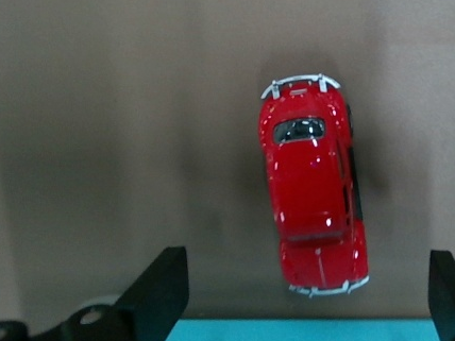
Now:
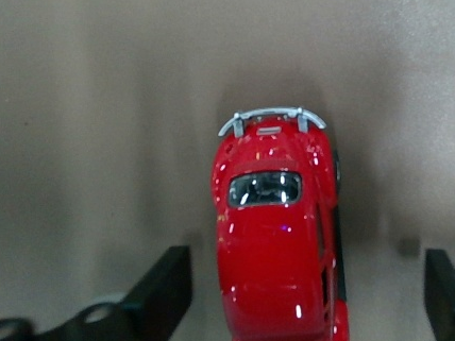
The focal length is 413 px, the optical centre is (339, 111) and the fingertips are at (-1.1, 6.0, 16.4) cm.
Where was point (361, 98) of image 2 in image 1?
[365, 65]
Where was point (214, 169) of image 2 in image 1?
[259, 123]
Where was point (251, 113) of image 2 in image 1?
[284, 80]
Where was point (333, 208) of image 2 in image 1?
[348, 147]
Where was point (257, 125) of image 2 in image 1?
[289, 89]
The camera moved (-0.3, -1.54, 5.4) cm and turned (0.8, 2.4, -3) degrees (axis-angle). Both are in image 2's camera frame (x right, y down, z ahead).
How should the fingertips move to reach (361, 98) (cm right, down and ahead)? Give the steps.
Same point in image 1: (365, 65)
Lens distortion: small
With the camera's turn undone = (365, 65) rotated by (-0.8, -2.4, 3) degrees = (350, 72)
Shift in y = 72 - 98 = -26 px
Pixels from centre = 72 - 111 = -39 px
Depth = (focal length * move down - pixels from centre * move ahead) / shift = (413 * (-1.54) - (-39) * 5.4) / (-26) = (-636.02 - (-210.6)) / (-26) = -425.42 / (-26) = 16.4 cm
Right of the camera = (x - centre x) * depth / focal length = (361 - 339) * 16.4 / 413 = 0.9 cm
Down from the camera = (y - centre y) * depth / focal length = (98 - 111) * 16.4 / 413 = -0.5 cm
From the fingertips = (right, down, depth) - fingertips = (0.9, -0.5, 16.4) - (-1.1, 6.0, 16.4) = (2.0, -6.5, 0.0) cm
Is that point where the fingertips would close? no
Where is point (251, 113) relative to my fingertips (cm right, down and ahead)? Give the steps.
Same point in image 1: (284, 80)
Lens distortion: small
With the camera's turn undone = (284, 80) rotated by (-0.8, -2.4, 3) degrees = (268, 82)
Shift in y = 82 - 113 = -31 px
Pixels from centre = 82 - 111 = -29 px
Depth = (focal length * move down - pixels from centre * move ahead) / shift = (413 * (-1.54) - (-29) * 5.4) / (-31) = (-636.02 - (-156.6)) / (-31) = -479.42 / (-31) = 15.5 cm
Right of the camera = (x - centre x) * depth / focal length = (251 - 339) * 15.5 / 413 = -3.3 cm
Down from the camera = (y - centre y) * depth / focal length = (113 - 111) * 15.5 / 413 = 0.1 cm
From the fingertips = (right, down, depth) - fingertips = (-3.3, 0.1, 15.5) - (-1.1, 6.0, 16.4) = (-2.2, -5.9, -0.9) cm
Is that point where the fingertips would close? no
